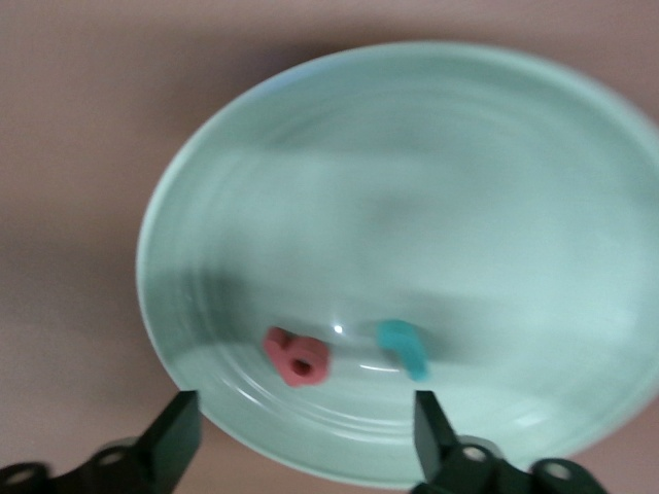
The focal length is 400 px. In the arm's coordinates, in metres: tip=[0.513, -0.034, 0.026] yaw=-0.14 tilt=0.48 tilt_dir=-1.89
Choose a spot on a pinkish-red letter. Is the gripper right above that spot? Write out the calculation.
Pinkish-red letter: pixel (299, 357)
Going straight down, the gripper lands at: (313, 368)
Error right in the image ≈ -0.006 m
Error up in the image ≈ 0.005 m
Image right, in the arm's axes = (cos(yaw), sin(yaw)) = (cos(-0.14), sin(-0.14)) = (0.990, -0.140)
Image up, in the arm's axes = (-sin(yaw), cos(yaw)) = (0.140, 0.990)
Move = error right · image right + error up · image up = -0.006 · (0.990, -0.140) + 0.005 · (0.140, 0.990) = (-0.005, 0.006) m
New position = tip + move = (0.513, -0.034) + (-0.005, 0.006) = (0.508, -0.028) m
Length of the move = √((-0.005)² + 0.006²) = 0.008 m
Lined up (within 0.02 m)? 0.008 < 0.02, so yes
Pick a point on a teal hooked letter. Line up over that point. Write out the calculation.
Teal hooked letter: pixel (403, 348)
Going straight down, the gripper lands at: (313, 368)
Error right in the image ≈ 0.038 m
Error up in the image ≈ 0.014 m
Image right, in the arm's axes = (cos(yaw), sin(yaw)) = (cos(-0.14), sin(-0.14)) = (0.990, -0.140)
Image up, in the arm's axes = (-sin(yaw), cos(yaw)) = (0.140, 0.990)
Move = error right · image right + error up · image up = 0.038 · (0.990, -0.140) + 0.014 · (0.140, 0.990) = (0.040, 0.009) m
New position = tip + move = (0.513, -0.034) + (0.040, 0.009) = (0.553, -0.025) m
Length of the move = √(0.040² + 0.009²) = 0.041 m
Lined up before moving (within 0.02 m)? 0.041 ≥ 0.02, so no
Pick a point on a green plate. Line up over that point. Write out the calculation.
Green plate: pixel (412, 166)
Going straight down, the gripper lands at: (313, 368)
Error right in the image ≈ 0.037 m
Error up in the image ≈ 0.092 m
Image right, in the arm's axes = (cos(yaw), sin(yaw)) = (cos(-0.14), sin(-0.14)) = (0.990, -0.140)
Image up, in the arm's axes = (-sin(yaw), cos(yaw)) = (0.140, 0.990)
Move = error right · image right + error up · image up = 0.037 · (0.990, -0.140) + 0.092 · (0.140, 0.990) = (0.050, 0.086) m
New position = tip + move = (0.513, -0.034) + (0.050, 0.086) = (0.563, 0.052) m
Length of the move = √(0.050² + 0.086²) = 0.099 m
Lined up before moving (within 0.02 m)? 0.099 ≥ 0.02, so no
